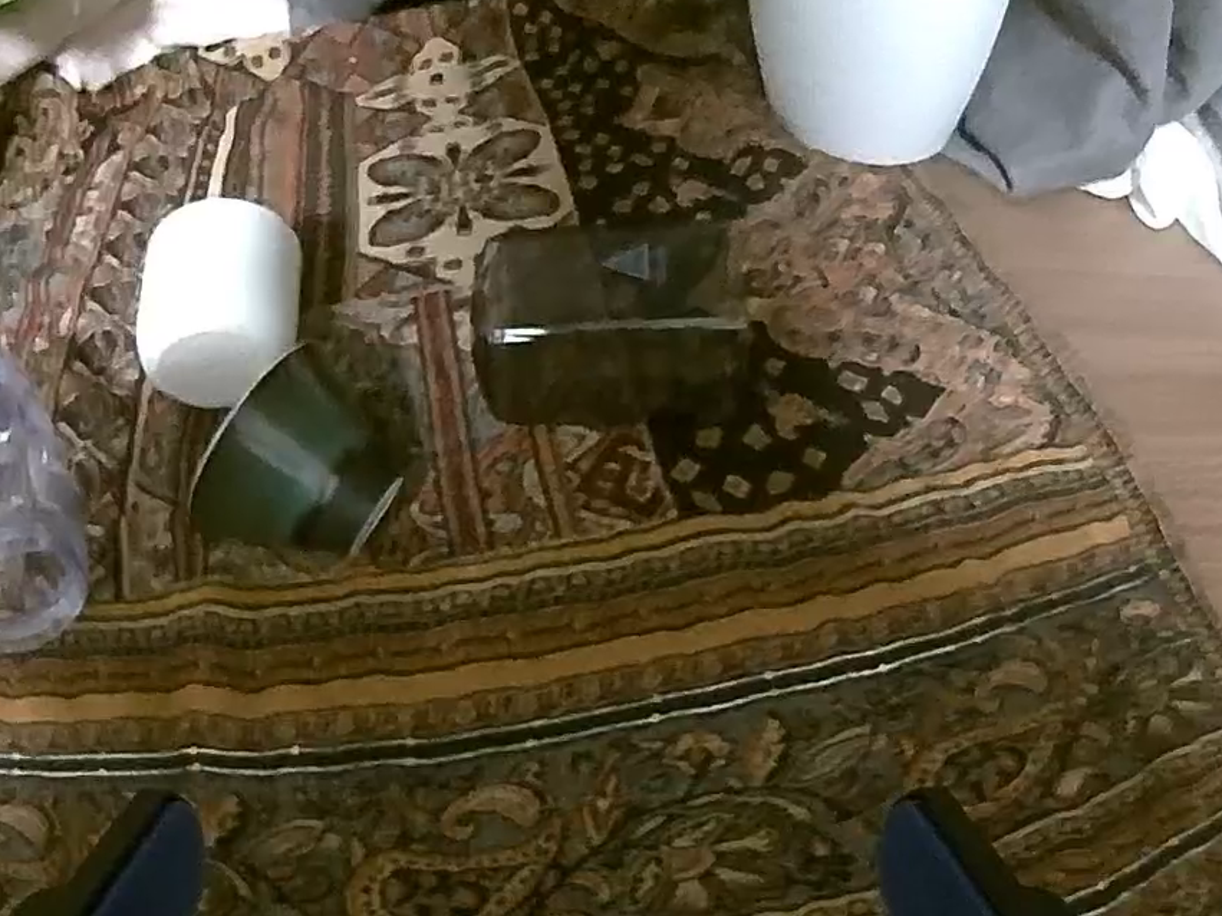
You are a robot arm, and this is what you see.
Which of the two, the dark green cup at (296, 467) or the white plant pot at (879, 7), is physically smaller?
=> the dark green cup
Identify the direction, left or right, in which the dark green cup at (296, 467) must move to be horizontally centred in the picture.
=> right
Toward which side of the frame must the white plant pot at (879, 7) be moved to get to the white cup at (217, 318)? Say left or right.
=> left
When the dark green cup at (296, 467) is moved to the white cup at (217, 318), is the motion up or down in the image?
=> up
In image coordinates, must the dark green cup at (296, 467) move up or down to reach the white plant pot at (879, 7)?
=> up
